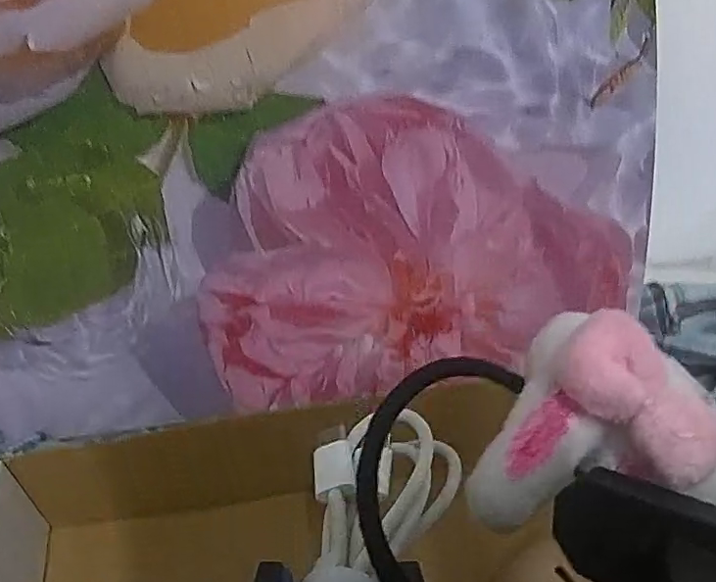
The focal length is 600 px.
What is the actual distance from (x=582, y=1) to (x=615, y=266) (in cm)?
11.1

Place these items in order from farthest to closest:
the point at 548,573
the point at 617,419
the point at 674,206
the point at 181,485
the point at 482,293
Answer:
the point at 674,206 > the point at 482,293 > the point at 181,485 > the point at 548,573 > the point at 617,419

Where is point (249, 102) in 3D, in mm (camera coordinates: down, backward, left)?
(-66, -197, 36)

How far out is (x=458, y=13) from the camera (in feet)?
0.648

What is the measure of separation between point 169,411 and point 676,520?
199mm

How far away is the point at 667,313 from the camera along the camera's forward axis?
0.270m

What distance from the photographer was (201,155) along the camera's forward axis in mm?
200

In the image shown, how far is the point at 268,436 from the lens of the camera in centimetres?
17.7

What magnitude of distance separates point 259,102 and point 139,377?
0.112m

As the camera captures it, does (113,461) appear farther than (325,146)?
No

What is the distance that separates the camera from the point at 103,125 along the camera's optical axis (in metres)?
0.190

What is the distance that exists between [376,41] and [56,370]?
6.69 inches

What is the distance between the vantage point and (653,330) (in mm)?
261

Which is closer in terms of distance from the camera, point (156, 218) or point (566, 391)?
point (566, 391)

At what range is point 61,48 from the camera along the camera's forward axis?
0.178 metres

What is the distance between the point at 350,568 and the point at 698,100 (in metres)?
0.317

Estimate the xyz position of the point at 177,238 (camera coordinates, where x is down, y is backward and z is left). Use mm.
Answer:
(-20, -208, 63)

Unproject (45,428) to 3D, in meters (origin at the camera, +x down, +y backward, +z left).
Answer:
(0.052, -0.220, 0.129)

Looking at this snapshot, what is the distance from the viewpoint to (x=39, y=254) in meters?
0.199

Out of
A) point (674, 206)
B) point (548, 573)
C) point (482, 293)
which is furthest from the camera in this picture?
point (674, 206)

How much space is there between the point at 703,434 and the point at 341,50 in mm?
168

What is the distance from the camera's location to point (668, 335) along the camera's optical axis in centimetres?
24.6

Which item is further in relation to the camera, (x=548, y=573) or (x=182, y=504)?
(x=182, y=504)
